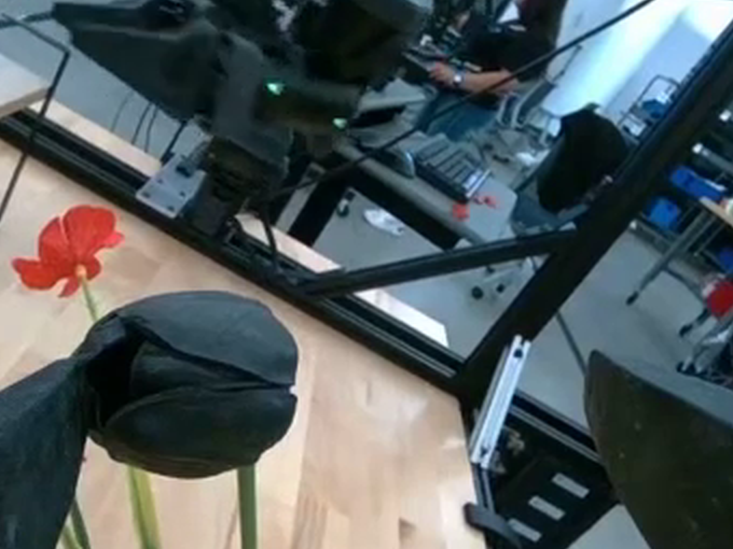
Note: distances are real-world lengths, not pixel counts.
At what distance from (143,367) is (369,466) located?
0.54m

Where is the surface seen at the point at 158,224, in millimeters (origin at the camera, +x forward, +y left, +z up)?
(757, 233, 55)

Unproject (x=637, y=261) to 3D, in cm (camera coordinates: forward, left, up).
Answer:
(518.3, -186.4, 9.5)

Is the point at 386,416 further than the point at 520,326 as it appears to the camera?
No

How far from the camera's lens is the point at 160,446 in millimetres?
111

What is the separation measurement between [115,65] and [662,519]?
0.37 meters

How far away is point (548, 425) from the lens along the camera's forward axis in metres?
0.86

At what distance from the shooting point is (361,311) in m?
0.84

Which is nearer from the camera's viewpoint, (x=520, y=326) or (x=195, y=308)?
(x=195, y=308)

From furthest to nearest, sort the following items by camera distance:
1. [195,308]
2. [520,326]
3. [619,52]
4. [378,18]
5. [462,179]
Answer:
[619,52]
[462,179]
[520,326]
[378,18]
[195,308]

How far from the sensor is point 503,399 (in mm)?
792

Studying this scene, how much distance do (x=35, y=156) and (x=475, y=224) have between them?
801mm

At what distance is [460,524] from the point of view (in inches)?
25.07

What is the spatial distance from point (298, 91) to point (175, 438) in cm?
38.8

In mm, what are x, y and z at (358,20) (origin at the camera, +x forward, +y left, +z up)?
(443, 6, 162)

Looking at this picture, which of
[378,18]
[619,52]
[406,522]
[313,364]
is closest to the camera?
[378,18]

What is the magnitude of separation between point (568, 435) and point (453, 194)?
58.1 centimetres

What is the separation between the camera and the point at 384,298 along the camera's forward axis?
0.96 m

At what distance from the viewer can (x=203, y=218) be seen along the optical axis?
765 mm

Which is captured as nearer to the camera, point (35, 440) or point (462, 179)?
point (35, 440)

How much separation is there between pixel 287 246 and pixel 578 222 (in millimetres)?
341

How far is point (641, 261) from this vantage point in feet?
16.95

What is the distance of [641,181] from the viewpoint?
0.73 metres
